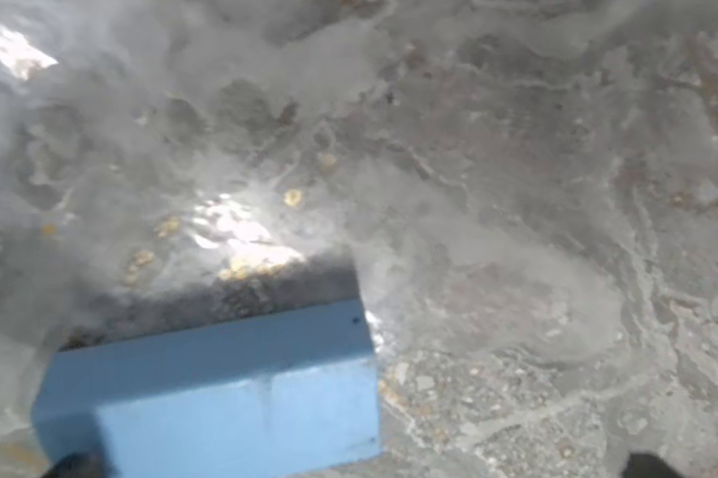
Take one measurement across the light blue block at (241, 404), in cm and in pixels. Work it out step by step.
Physical size: about 6.1 cm
Endpoints: (40, 441), (377, 380)
Apparent size = sqrt((377 - 40)^2 + (441 - 380)^2) = 342 px
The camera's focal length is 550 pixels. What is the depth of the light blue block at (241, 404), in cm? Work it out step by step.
Depth = focal length * physical size / apparent size = 550 * 6.1 / 342 = 9.8 cm
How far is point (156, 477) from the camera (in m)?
0.105
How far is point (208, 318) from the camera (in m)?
0.109
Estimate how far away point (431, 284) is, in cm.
11.5
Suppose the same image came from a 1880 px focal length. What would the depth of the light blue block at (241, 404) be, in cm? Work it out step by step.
Depth = focal length * physical size / apparent size = 1880 * 6.1 / 342 = 33.5 cm
